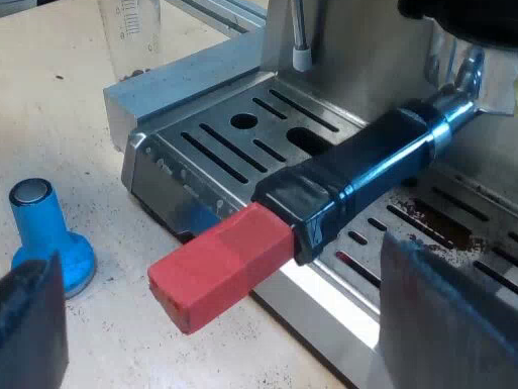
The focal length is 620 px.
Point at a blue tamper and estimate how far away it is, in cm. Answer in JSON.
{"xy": [46, 237], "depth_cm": 36.0}
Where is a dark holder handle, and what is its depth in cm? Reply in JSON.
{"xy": [369, 157], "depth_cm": 22.7}
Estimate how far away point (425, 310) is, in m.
0.10
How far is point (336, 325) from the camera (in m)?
0.30
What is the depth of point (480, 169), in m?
0.36
